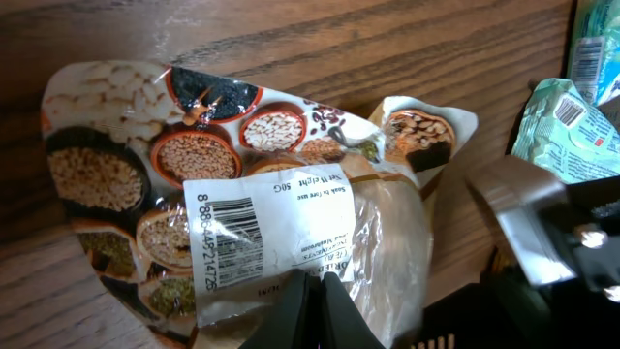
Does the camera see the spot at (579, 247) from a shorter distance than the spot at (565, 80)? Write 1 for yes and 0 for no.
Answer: 1
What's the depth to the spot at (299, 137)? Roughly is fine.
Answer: 112 millimeters
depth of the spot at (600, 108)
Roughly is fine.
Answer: 228 millimeters
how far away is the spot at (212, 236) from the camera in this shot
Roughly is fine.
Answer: 88 millimeters
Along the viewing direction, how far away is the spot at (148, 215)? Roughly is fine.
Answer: 88 millimeters
